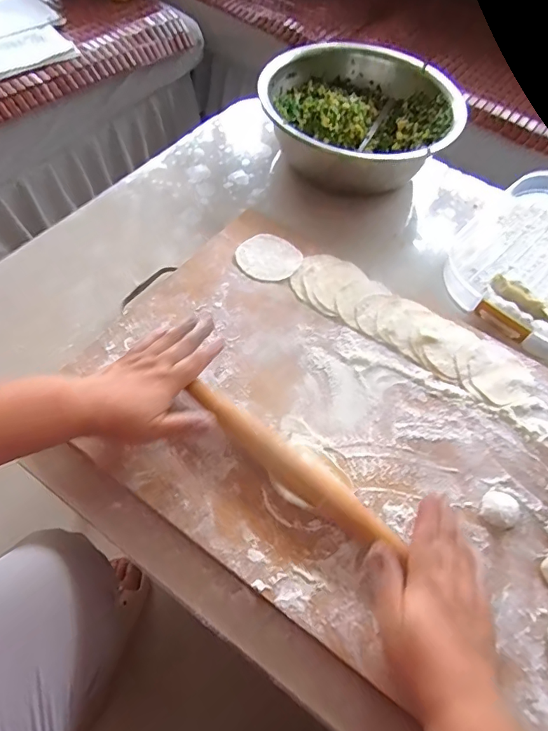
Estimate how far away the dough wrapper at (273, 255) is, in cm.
55.0
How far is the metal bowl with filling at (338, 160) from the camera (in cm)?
66.6
